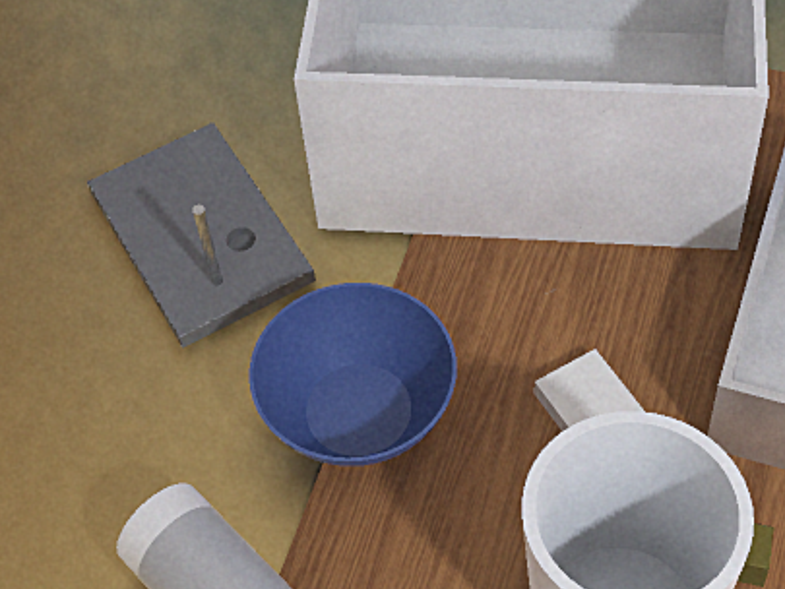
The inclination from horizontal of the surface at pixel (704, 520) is 87 degrees.
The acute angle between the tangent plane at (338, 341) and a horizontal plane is 55 degrees.
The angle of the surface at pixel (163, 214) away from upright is 90 degrees.
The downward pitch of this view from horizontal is 56 degrees.
